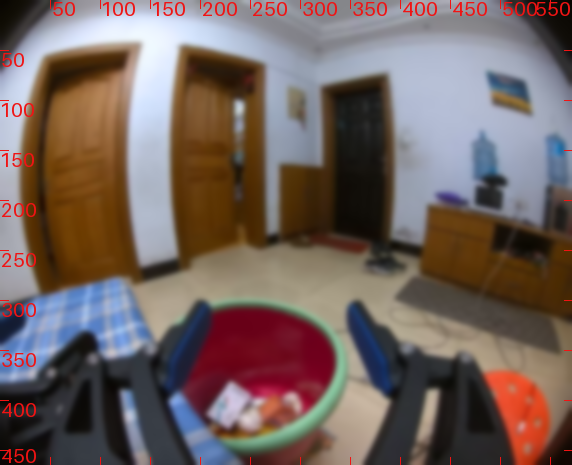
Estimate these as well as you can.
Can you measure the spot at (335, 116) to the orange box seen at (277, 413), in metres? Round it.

~3.1 m.

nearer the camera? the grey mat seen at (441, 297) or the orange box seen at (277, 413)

The orange box.

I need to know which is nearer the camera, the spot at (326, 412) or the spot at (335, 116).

The spot at (326, 412).

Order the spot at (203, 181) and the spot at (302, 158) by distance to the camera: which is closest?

The spot at (203, 181).

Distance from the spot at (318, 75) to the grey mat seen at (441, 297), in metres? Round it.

~3.0 m.

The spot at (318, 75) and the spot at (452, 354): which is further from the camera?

The spot at (318, 75).

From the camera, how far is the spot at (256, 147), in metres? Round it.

~2.1 m.

